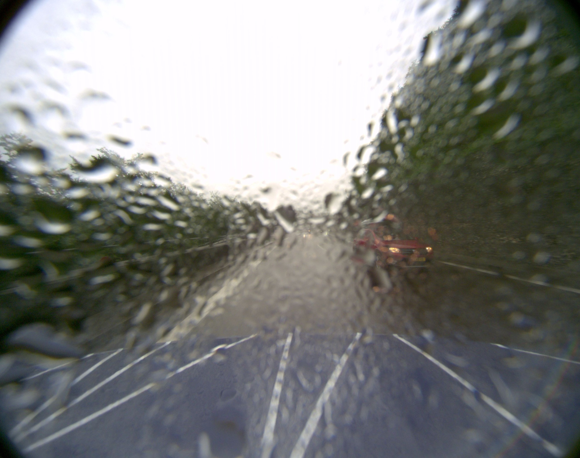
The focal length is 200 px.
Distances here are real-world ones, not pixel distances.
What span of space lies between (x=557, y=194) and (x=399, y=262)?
5.00 metres

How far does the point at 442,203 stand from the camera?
37.6 ft

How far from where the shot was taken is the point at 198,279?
642cm

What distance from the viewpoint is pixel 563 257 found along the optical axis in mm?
5864

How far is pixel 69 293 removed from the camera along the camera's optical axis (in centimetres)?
304

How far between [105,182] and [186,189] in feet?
69.0

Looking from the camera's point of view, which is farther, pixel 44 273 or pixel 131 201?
pixel 131 201

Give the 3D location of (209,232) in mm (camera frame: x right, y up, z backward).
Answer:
(-13209, -106, -32947)

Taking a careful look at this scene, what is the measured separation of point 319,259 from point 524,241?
300 inches

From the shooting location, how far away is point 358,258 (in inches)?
360

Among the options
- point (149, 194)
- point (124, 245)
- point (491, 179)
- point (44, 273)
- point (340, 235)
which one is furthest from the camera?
point (340, 235)

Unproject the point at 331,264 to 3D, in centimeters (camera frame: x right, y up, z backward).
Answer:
(183, -152, -931)

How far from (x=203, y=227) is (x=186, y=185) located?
19184 mm

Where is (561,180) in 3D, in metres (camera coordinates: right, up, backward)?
(8.38, 1.56, -6.31)

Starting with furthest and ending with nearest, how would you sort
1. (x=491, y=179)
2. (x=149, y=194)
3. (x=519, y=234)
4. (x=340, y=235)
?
1. (x=340, y=235)
2. (x=149, y=194)
3. (x=491, y=179)
4. (x=519, y=234)

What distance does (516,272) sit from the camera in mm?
6565

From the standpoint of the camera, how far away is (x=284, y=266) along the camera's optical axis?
9176 mm

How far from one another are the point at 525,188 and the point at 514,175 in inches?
35.1

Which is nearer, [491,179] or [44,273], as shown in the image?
[491,179]

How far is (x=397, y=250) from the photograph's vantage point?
27.0 feet

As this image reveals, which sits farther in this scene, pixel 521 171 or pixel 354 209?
pixel 354 209

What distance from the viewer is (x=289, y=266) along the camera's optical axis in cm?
902

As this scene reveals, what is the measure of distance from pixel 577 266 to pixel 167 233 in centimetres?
3021
